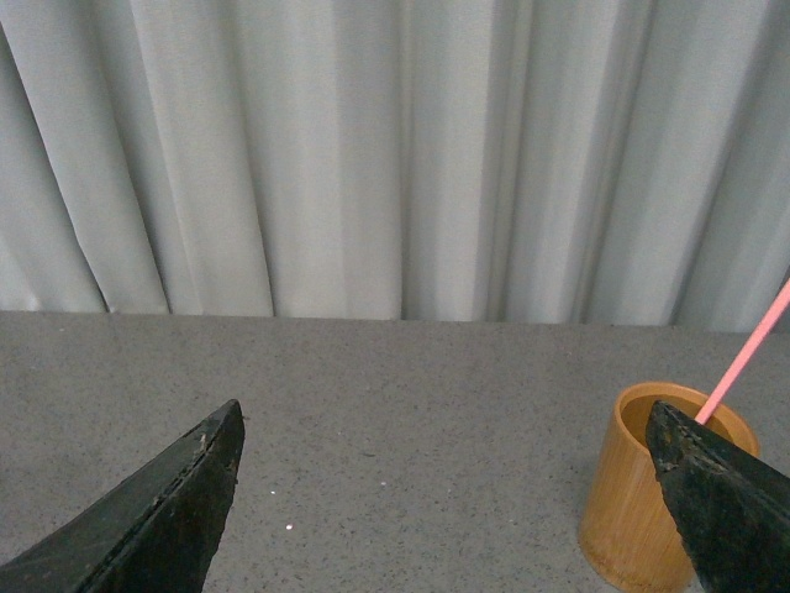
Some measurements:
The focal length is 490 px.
If I want the fingers aimed exactly at the holder at (631, 519), how do I shift them without going forward, in inches? 5.7 to the right and 8.2 down
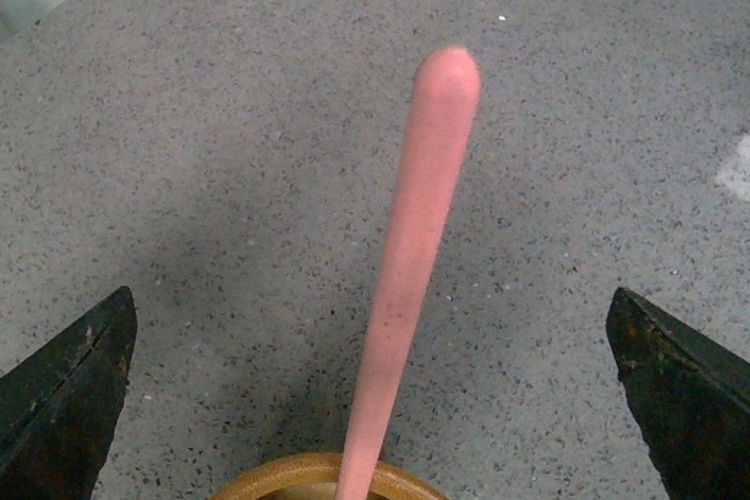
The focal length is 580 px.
If I want the fingers aimed exactly at the holder at (269, 486), how do I shift them without going forward, in inches? 0.7 to the left and 2.2 down
